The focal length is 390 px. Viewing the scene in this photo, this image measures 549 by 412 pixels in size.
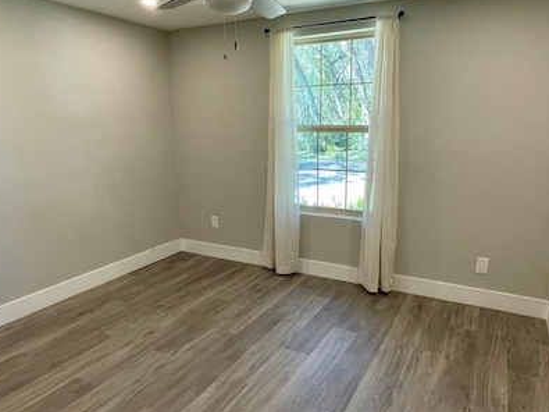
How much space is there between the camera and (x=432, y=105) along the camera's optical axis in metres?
2.99

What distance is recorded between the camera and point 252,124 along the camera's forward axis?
12.6 feet

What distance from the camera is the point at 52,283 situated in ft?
10.6

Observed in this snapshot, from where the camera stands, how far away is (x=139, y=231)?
13.1 feet

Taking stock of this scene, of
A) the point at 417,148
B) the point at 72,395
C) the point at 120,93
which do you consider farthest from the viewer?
the point at 120,93

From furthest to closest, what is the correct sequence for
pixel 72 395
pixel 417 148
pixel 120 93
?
pixel 120 93 > pixel 417 148 > pixel 72 395

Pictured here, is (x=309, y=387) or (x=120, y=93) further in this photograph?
(x=120, y=93)

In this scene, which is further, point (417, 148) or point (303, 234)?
point (303, 234)

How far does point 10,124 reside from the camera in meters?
2.90

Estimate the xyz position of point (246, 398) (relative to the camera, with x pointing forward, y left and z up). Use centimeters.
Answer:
(203, 14, -103)

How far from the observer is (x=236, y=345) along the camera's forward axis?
8.33ft

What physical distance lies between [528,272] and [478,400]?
129 centimetres

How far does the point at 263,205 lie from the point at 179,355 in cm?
182

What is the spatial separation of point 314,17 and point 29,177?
2581 millimetres

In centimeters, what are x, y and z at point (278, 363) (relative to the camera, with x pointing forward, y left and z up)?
(233, -3, -97)

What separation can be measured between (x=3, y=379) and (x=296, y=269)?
2370 mm

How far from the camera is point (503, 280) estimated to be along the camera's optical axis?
2904 mm

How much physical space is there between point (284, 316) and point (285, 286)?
1.92ft

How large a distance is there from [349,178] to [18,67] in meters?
2.67

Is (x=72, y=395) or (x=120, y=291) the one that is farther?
(x=120, y=291)

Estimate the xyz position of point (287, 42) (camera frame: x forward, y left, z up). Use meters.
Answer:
(3.41, -0.11, 1.38)

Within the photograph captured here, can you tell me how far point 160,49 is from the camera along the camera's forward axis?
160 inches

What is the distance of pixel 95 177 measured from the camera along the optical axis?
139 inches
